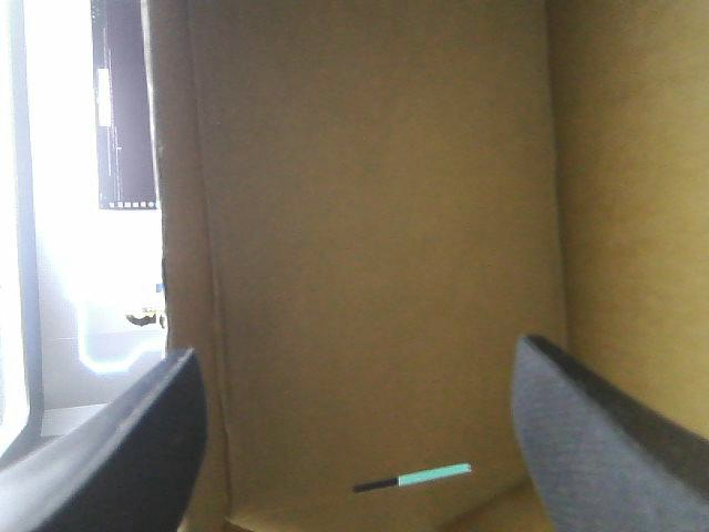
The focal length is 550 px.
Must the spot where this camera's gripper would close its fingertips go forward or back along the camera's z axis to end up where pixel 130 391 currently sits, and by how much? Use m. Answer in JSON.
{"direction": "back", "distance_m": 0.024}

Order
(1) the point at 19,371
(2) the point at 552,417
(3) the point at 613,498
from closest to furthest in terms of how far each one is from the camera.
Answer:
(3) the point at 613,498, (2) the point at 552,417, (1) the point at 19,371

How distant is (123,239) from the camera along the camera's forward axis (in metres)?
5.279

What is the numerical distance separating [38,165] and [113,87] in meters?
1.020

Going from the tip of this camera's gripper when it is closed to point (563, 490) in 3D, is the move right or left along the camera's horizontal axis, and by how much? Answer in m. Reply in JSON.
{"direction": "right", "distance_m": 0.035}

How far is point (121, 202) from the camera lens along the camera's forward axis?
5354 mm

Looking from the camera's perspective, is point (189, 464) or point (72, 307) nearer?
point (189, 464)

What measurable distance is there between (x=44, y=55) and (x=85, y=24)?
1.732 feet

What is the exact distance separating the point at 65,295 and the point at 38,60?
2098mm

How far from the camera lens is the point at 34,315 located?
195.74 inches

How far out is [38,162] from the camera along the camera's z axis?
5086 mm

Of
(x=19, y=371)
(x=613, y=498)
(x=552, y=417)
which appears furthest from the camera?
(x=19, y=371)

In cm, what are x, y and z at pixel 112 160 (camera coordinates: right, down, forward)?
(-230.1, -76.4, 534.6)

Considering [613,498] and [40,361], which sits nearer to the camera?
[613,498]

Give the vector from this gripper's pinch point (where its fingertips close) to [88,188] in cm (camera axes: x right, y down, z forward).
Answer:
(-246.4, -50.1, 507.3)

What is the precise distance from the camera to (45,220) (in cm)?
508.9

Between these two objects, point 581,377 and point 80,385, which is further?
point 80,385

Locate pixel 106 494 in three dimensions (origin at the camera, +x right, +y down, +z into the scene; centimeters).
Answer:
(-3.4, 3.6, 7.7)

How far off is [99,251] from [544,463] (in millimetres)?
5645

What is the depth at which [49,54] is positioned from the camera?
4.881 m

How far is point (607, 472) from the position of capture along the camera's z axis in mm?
80

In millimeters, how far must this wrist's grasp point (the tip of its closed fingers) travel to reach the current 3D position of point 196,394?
34

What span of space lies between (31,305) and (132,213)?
1182mm

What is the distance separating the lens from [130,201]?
5.382 meters

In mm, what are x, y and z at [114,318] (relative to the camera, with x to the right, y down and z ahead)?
(-2228, 757, 5225)

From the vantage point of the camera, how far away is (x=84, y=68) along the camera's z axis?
514.1 centimetres

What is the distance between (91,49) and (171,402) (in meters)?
5.881
